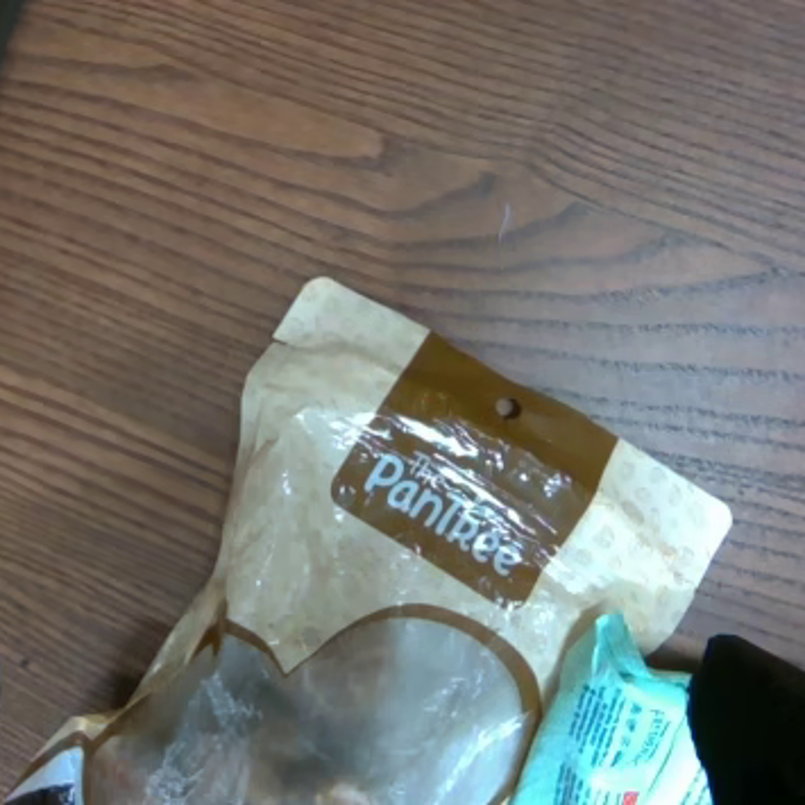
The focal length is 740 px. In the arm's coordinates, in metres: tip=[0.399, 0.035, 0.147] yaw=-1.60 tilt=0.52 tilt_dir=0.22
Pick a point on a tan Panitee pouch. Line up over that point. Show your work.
Tan Panitee pouch: pixel (452, 520)
Where the gripper would land: (388, 538)
Offset right in the picture ≈ 0.019 m
Offset up in the picture ≈ 0.006 m
Picture right, in the arm's axes = (cos(yaw), sin(yaw)) = (cos(-1.60), sin(-1.60)) = (-0.029, -1.000)
Picture up, in the arm's axes = (-sin(yaw), cos(yaw)) = (1.000, -0.029)
Move = offset right * picture right + offset up * picture up = 0.019 * (-0.029, -1.000) + 0.006 * (1.000, -0.029) = (0.005, -0.019) m
Target = tip + move = (0.399, 0.035) + (0.005, -0.019) = (0.404, 0.016) m
Distance to move = sqrt(0.005^2 + (-0.019)^2) = 0.01965 m
Lined up before moving (within 0.02 m)? 0.01965 < 0.02, so yes
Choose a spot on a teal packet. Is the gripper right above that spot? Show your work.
Teal packet: pixel (613, 760)
Where the gripper would land: (388, 538)
Offset right in the picture ≈ 0.064 m
Offset up in the picture ≈ -0.059 m
Picture right, in the arm's axes = (cos(yaw), sin(yaw)) = (cos(-1.60), sin(-1.60)) = (-0.029, -1.000)
Picture up, in the arm's axes = (-sin(yaw), cos(yaw)) = (1.000, -0.029)
Move = offset right * picture right + offset up * picture up = 0.064 * (-0.029, -1.000) + (-0.059) * (1.000, -0.029) = (-0.061, -0.062) m
Target = tip + move = (0.399, 0.035) + (-0.061, -0.062) = (0.338, -0.027) m
Distance to move = sqrt((-0.061)^2 + (-0.062)^2) = 0.087 m
Lined up (within 0.02 m)? 0.087 >= 0.02, so no
